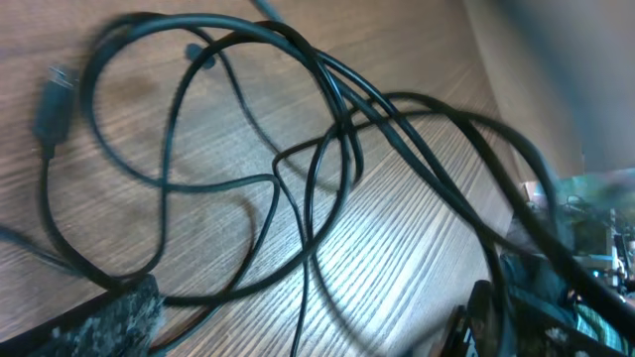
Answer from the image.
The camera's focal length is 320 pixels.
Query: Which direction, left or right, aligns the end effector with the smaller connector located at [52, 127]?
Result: left
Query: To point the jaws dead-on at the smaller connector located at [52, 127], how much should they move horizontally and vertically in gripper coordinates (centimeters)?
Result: left 13 cm and up 3 cm
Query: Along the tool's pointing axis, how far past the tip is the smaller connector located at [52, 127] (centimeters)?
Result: 8 cm
